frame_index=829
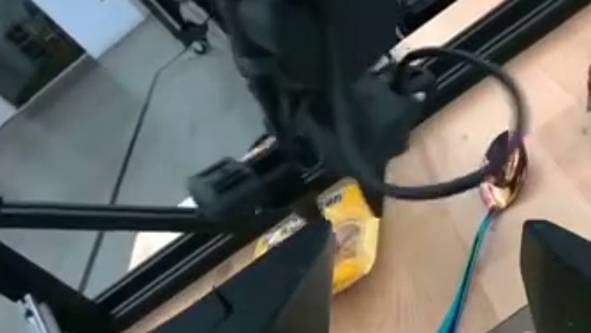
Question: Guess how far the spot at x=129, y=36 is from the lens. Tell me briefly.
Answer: The spot at x=129, y=36 sits about 5.205 m away.

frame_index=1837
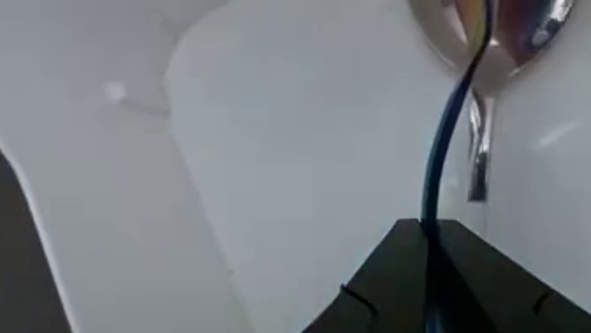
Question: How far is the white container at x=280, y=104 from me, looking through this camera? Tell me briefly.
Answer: 0.148 m, roughly.

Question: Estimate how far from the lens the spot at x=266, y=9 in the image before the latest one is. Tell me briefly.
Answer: Maybe 0.258 m.

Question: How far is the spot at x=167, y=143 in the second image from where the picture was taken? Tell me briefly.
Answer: Approximately 0.157 m.

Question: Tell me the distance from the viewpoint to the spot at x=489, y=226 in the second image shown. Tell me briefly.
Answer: Close to 0.127 m.

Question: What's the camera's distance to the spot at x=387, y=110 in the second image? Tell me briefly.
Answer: Somewhere near 0.137 m.

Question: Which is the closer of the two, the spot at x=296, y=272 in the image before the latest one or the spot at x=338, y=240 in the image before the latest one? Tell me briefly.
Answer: That's the spot at x=296, y=272 in the image before the latest one.

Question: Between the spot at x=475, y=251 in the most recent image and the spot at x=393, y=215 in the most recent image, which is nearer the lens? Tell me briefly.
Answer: That's the spot at x=475, y=251 in the most recent image.

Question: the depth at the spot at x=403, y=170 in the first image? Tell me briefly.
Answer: The depth is 0.538 m.

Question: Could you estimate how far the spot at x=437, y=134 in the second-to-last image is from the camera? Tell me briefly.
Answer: The camera is 0.540 m from the spot at x=437, y=134 in the second-to-last image.

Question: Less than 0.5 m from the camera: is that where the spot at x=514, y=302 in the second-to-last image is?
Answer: Yes.

